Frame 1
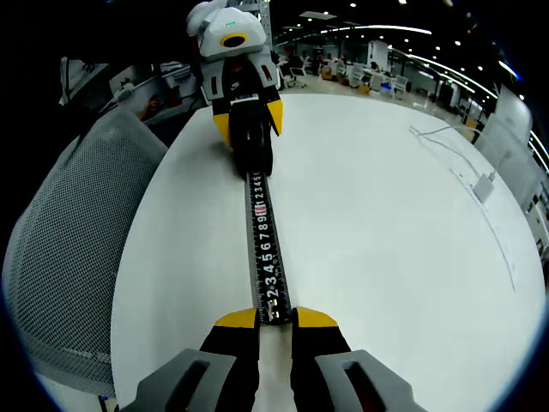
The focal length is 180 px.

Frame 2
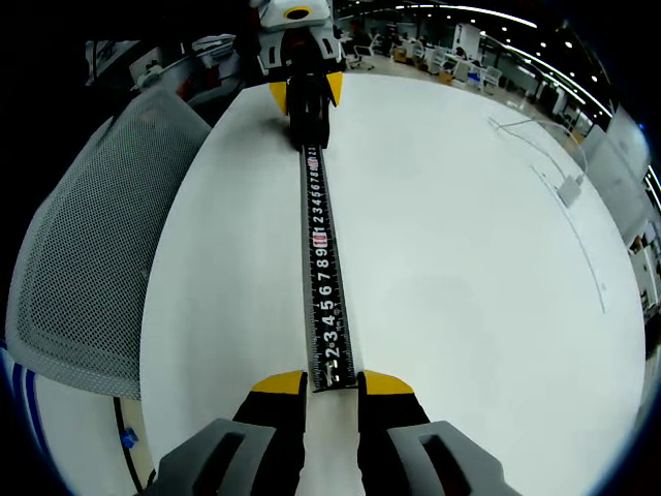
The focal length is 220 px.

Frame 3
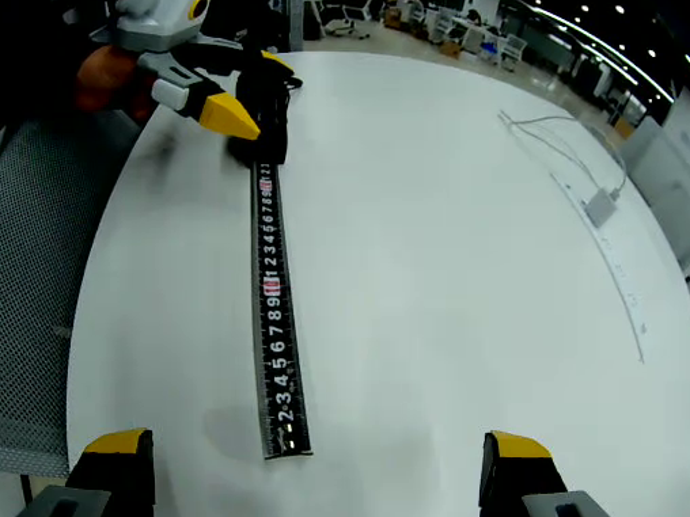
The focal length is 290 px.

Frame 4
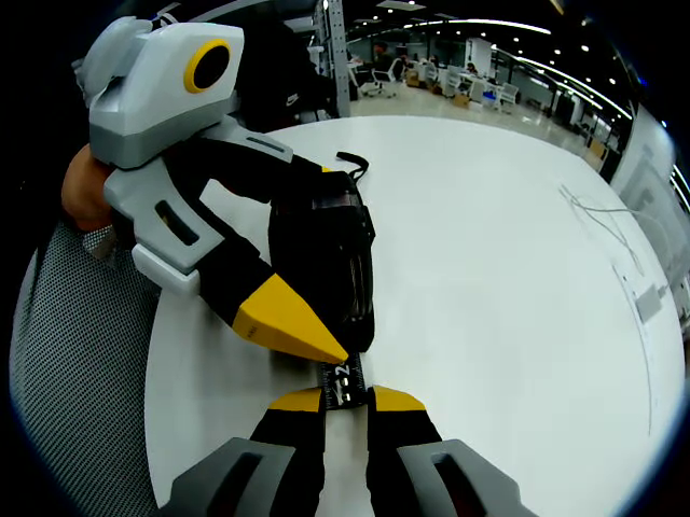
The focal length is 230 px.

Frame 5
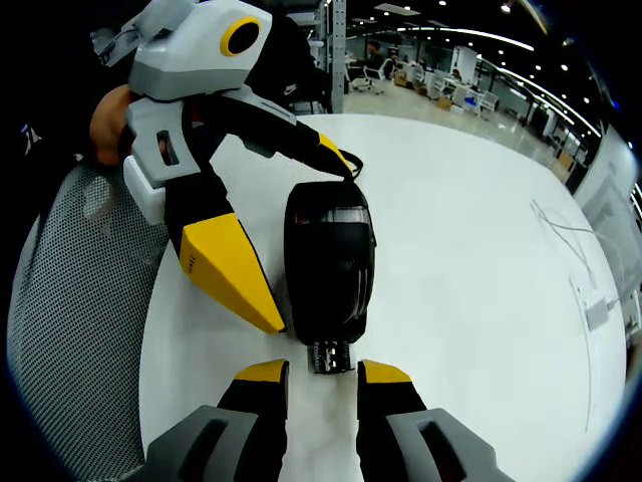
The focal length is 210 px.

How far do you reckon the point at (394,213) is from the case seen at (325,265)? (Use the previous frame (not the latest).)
14.9 cm
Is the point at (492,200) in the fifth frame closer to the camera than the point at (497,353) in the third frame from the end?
No
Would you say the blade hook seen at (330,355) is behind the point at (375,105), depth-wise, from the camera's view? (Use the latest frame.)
No
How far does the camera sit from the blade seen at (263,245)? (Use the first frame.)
15.0 cm
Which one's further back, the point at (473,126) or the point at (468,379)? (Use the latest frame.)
The point at (473,126)
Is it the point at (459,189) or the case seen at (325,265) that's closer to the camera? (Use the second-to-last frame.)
The case seen at (325,265)
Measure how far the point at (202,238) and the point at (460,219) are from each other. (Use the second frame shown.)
23.4 cm
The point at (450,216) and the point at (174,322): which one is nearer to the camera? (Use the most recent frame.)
The point at (174,322)
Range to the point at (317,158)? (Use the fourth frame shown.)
30.7 cm
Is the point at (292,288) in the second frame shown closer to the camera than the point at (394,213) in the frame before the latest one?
Yes
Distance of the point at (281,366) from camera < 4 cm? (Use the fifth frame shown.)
No
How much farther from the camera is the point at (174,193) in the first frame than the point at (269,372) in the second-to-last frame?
7.8 cm
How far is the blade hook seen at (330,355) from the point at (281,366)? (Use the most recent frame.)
4.7 cm
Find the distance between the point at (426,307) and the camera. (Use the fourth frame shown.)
15.5 cm
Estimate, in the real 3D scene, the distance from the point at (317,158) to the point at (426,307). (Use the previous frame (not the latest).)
26.7 cm
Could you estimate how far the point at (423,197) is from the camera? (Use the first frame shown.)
18.0 cm
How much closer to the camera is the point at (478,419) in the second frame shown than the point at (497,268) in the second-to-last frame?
6.8 cm
